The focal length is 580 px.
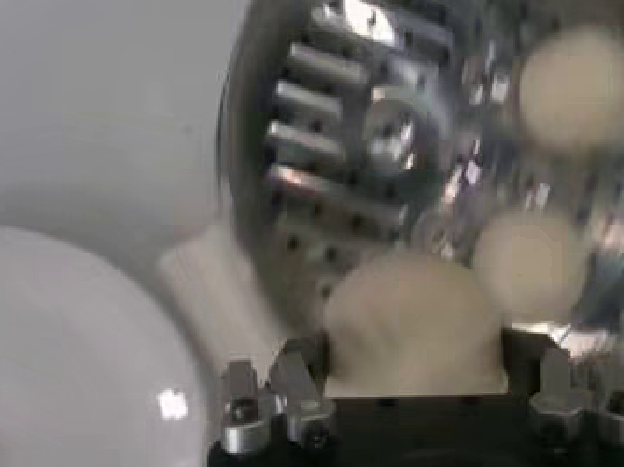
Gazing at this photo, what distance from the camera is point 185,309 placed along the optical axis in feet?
0.983

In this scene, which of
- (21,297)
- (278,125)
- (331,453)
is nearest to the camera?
(331,453)

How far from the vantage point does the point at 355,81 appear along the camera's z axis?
1.123 ft

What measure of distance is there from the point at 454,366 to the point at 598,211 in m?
0.222

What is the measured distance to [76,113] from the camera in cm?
46.4

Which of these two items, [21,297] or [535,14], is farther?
[21,297]

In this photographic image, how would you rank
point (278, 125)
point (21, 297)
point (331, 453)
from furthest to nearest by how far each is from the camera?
point (21, 297) → point (278, 125) → point (331, 453)

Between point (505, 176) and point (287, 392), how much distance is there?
25.0 cm

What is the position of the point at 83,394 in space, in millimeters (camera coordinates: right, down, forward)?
(-173, 123, 478)

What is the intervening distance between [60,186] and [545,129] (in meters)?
0.355

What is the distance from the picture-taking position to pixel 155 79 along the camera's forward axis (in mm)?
470

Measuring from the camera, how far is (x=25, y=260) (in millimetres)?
450

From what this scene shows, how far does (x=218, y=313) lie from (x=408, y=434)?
0.522ft

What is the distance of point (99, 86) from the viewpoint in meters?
0.465

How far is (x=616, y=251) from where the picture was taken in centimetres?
37.6

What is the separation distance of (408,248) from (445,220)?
0.030 metres

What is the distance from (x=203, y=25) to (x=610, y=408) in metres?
0.420

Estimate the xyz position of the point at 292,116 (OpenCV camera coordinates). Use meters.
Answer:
(-0.010, -0.068, 0.340)

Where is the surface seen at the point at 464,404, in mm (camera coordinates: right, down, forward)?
(44, 49, 163)

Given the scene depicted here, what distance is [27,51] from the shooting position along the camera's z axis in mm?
456

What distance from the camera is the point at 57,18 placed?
456 millimetres

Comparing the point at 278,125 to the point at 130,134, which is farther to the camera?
the point at 130,134

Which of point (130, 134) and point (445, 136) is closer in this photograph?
point (445, 136)
